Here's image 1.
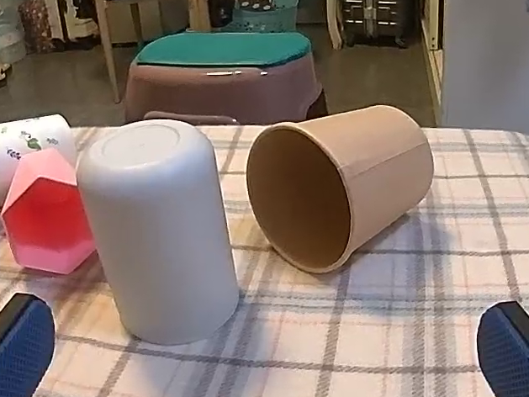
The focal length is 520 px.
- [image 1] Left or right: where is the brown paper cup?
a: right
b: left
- a: right
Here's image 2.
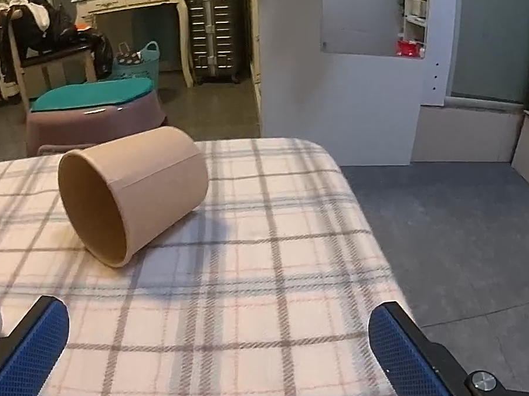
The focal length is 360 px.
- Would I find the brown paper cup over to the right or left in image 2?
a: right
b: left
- b: left
